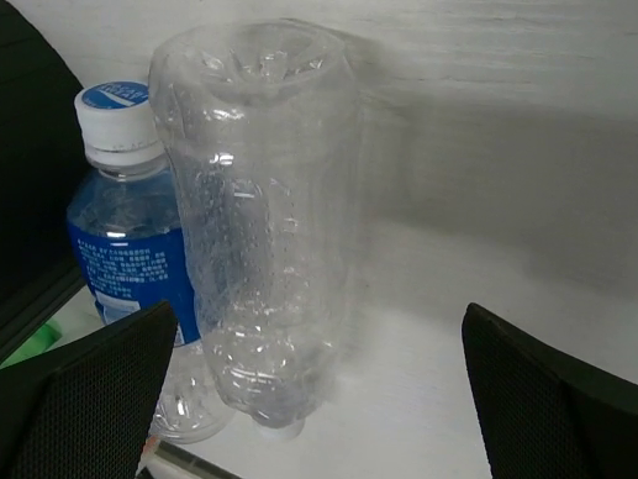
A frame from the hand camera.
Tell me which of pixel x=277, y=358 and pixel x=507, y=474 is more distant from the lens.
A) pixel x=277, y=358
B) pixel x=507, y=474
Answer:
A) pixel x=277, y=358
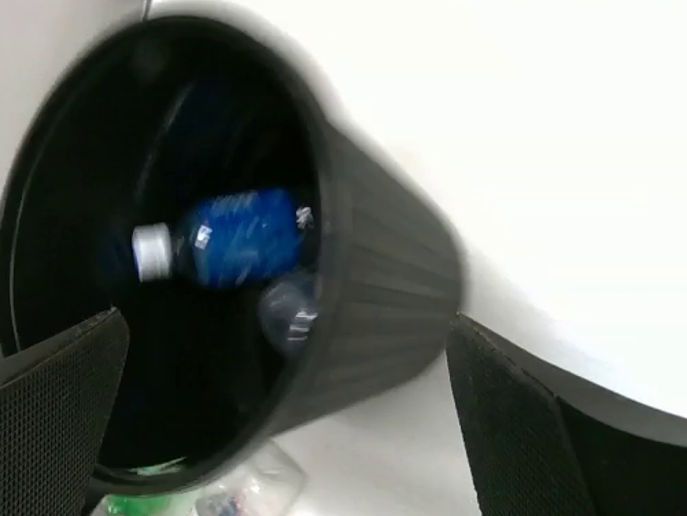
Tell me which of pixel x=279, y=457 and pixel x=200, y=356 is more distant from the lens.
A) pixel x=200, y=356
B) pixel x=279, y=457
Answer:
B) pixel x=279, y=457
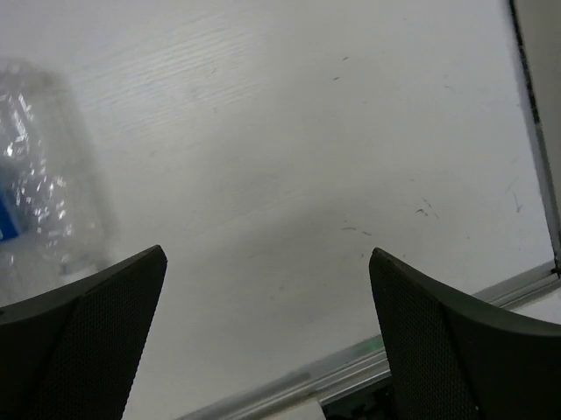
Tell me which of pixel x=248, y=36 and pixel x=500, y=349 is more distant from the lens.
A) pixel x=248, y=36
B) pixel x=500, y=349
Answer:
A) pixel x=248, y=36
